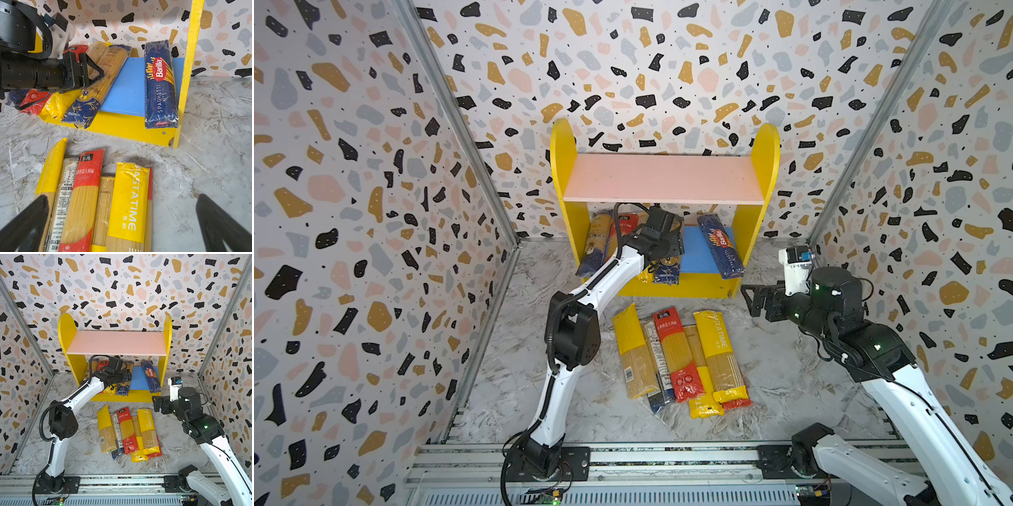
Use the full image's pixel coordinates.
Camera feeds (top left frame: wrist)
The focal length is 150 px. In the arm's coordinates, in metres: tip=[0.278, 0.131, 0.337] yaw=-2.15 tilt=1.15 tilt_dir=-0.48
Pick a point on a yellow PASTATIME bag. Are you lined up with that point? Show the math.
Yellow PASTATIME bag: pixel (129, 199)
Where the gripper would land if lowered straight down: (151, 231)
Gap right in the picture ≈ -0.039 m
Gap up in the picture ≈ 0.053 m
Picture right, in the arm's axes = (cos(yaw), sin(yaw)) = (cos(-2.15), sin(-2.15)) = (-0.547, -0.837)
Picture up, in the arm's axes = (-sin(yaw), cos(yaw)) = (0.837, -0.547)
Move = gap right × picture right + gap up × picture up = -0.039 × (-0.547, -0.837) + 0.053 × (0.837, -0.547) = (0.066, 0.004) m
Goal = tip + move = (0.278, 0.131) + (0.066, 0.004) = (0.344, 0.135) m
Length of the move = √(0.066² + 0.004²) = 0.066 m
Lined up (within 0.02 m)? 0.066 ≥ 0.02, so no
